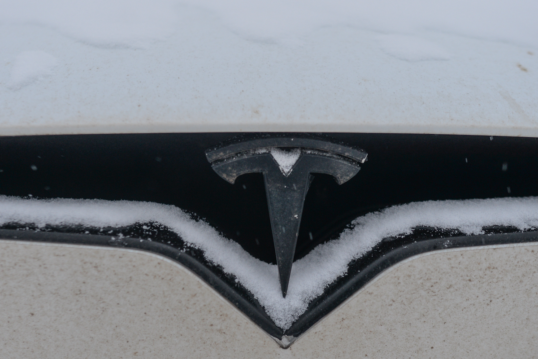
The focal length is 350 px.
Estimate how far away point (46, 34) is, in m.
0.220
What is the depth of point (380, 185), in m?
0.231
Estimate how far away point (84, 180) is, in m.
0.217
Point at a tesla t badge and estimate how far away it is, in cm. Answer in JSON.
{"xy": [286, 178], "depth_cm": 19.6}
